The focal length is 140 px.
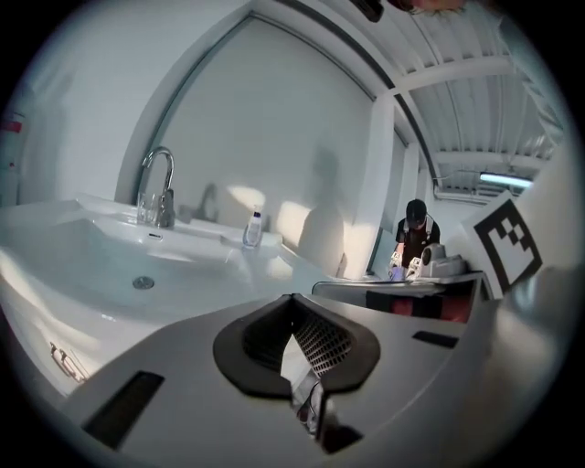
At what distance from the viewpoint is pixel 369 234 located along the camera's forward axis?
1092 mm

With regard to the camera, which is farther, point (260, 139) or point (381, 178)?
point (381, 178)

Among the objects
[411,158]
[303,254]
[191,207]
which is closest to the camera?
[191,207]

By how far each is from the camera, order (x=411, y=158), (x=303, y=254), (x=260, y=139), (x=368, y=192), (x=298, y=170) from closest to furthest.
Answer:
(x=260, y=139), (x=298, y=170), (x=303, y=254), (x=368, y=192), (x=411, y=158)

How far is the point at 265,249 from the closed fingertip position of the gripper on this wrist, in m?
0.461

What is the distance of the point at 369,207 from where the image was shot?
1.090 meters

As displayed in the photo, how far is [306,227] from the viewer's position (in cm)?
91.7

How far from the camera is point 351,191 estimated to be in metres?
1.076

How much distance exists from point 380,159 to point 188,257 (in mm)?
1519

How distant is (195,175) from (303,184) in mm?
613

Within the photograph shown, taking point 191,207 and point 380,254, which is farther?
point 380,254

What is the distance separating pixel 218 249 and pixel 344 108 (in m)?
1.370

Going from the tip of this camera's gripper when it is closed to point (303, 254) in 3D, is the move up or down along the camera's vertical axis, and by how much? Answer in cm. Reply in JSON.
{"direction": "down", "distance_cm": 10.6}

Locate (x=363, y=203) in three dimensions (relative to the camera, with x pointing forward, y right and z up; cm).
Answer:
(112.8, 64.4, 25.4)

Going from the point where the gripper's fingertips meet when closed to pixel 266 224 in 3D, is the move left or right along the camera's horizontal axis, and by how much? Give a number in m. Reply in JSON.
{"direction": "left", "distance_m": 0.147}

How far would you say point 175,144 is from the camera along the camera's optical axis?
46.9 centimetres

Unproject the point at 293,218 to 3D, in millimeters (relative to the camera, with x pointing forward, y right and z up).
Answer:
(857, 19, 82)

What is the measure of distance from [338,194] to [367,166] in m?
0.491

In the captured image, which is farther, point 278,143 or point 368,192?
point 368,192

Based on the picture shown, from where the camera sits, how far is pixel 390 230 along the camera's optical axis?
5.247 ft

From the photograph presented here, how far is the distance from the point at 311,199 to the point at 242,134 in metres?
0.561

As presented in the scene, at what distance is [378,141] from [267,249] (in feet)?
4.660

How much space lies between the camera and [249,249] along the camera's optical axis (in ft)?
1.679

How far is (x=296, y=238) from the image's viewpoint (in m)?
0.893

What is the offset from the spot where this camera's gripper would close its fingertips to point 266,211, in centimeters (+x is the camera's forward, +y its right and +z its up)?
(65.1, -14.5, 16.8)

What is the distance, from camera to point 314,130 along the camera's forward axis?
2.622 feet

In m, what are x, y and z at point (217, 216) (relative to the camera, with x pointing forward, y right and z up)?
(0.639, -0.369, 0.079)
